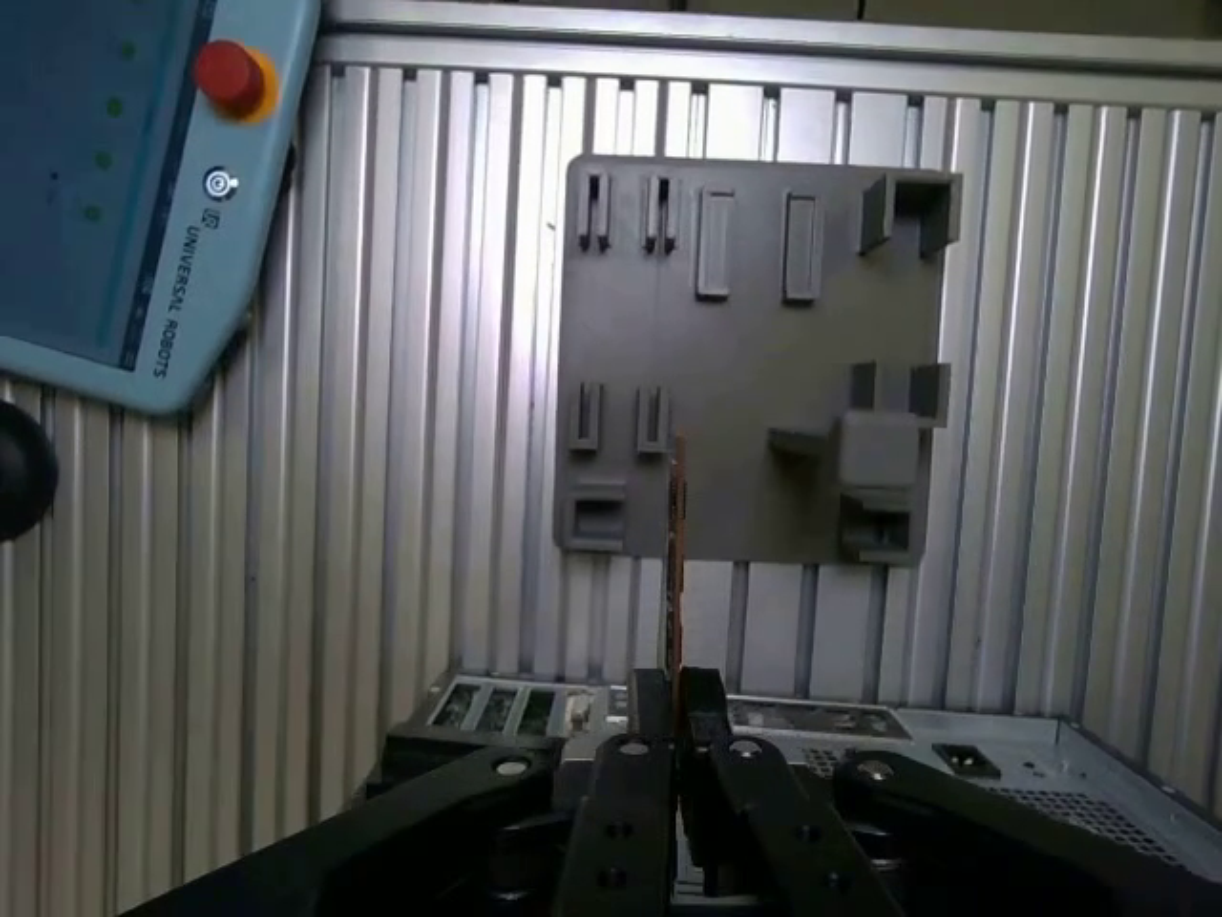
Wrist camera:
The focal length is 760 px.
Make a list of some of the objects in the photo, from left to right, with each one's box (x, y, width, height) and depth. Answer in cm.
1. black round knob: [0, 401, 59, 140], 42.1 cm
2. gray plastic fixture board: [554, 157, 406, 407], 41.0 cm

